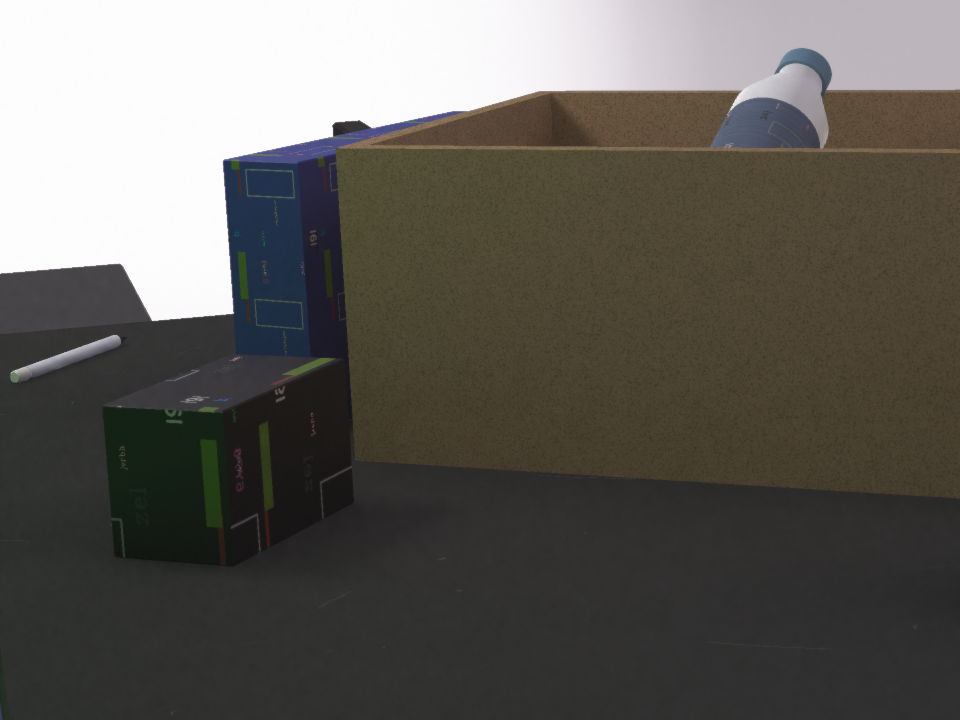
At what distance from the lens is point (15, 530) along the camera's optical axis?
140.5 centimetres

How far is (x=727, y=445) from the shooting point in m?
1.417

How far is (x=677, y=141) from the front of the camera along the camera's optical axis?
1.663 metres

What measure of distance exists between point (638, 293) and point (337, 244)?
0.233 metres

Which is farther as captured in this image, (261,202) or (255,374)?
(261,202)

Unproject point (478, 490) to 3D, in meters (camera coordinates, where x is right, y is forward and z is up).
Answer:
(-0.001, 1.435, -0.067)

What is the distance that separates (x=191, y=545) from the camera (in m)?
1.323

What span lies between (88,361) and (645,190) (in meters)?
0.547

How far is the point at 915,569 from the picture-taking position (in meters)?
1.251

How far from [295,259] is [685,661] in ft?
1.640

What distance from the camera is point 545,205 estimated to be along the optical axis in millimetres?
1434

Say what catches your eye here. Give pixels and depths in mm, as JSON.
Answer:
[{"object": "box", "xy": [228, 458], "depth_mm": 1307}]

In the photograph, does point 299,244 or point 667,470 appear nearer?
point 667,470

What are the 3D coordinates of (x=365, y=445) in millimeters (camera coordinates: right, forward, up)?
(-62, 1510, -46)

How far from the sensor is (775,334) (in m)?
1.393

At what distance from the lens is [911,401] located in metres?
1.369

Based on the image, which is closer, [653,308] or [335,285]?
[653,308]

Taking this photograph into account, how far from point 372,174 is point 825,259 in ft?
0.828
